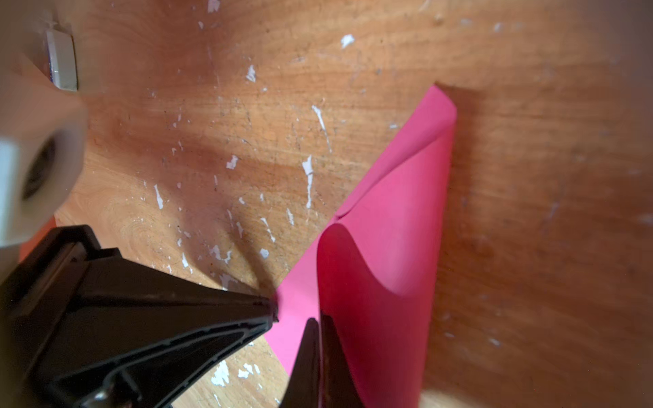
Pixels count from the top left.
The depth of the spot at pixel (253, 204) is 12.4 cm.
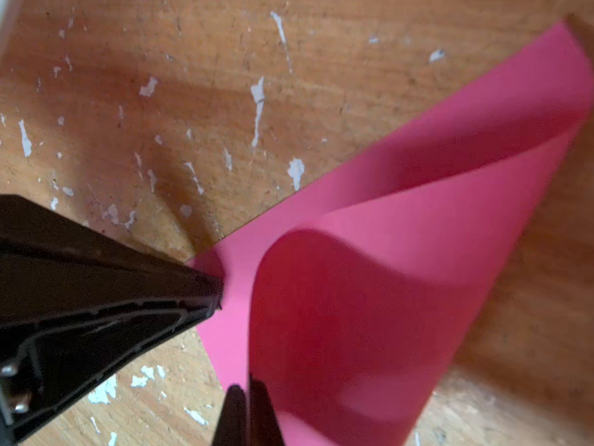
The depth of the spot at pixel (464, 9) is 9.1 cm.
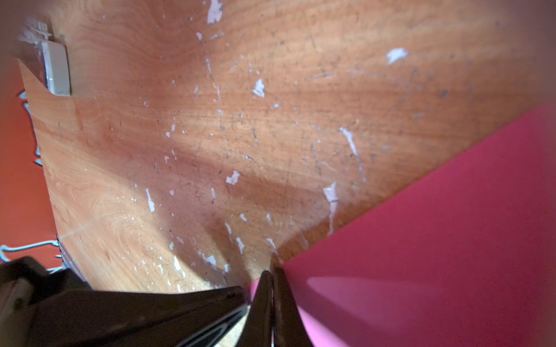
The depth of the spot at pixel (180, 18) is 10.6 cm.
